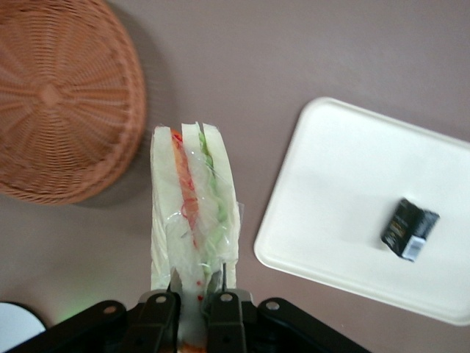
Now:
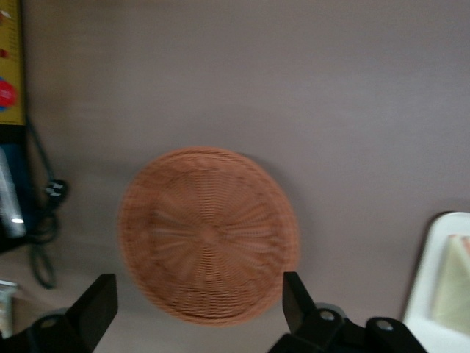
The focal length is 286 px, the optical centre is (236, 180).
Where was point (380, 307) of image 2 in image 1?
[239, 202]
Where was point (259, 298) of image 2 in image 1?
[99, 173]
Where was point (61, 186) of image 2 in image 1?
out of view
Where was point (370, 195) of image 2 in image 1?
[240, 72]
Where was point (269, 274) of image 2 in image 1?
[115, 148]
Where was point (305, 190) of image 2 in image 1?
[168, 56]
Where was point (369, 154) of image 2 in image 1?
[243, 19]
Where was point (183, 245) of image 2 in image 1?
[20, 108]
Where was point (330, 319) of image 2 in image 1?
on the gripper
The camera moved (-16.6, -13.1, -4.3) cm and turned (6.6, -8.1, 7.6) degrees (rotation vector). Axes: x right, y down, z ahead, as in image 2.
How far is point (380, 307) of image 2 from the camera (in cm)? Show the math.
Same point in image 1: (239, 202)
Lens distortion: small
With the camera's turn undone = (239, 202) rotated by (-6.6, 8.1, -7.6) degrees = (285, 233)
Shift in x = 285 − 380 = -95 px
Pixels from centre = 285 − 236 = 49 px
Depth = (focal length × move right − pixels from centre × move ahead) / shift = (286 × (-16.6) − 49 × (-4.3)) / (-95) = (-4747.6 − (-210.7)) / (-95) = -4536.9 / (-95) = 47.8 cm
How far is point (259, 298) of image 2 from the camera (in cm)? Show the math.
Same point in image 1: (99, 173)
Lens distortion: small
With the camera's turn undone = (99, 173) rotated by (-6.6, 8.1, -7.6) degrees = (147, 220)
Shift in x = 147 − 259 = -112 px
Pixels from centre = 147 − 236 = -89 px
Depth = (focal length × move right − pixels from centre × move ahead) / shift = (286 × (-16.6) − (-89) × (-4.3)) / (-112) = (-4747.6 − 382.7) / (-112) = -5130.3 / (-112) = 45.8 cm
